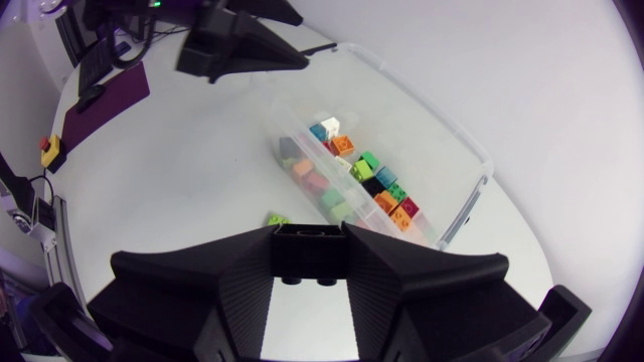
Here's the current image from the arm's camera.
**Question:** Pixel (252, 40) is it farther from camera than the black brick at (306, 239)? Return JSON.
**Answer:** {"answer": true}

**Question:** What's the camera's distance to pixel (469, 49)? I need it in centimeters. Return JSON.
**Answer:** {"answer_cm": 36.1}

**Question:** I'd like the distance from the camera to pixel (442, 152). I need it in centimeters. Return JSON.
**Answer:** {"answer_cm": 28.1}

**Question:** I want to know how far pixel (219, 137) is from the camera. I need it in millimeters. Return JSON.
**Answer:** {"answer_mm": 411}

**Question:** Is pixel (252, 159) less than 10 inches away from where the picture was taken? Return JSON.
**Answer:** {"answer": false}

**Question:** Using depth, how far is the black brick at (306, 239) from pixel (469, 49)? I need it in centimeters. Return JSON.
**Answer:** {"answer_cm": 52.3}

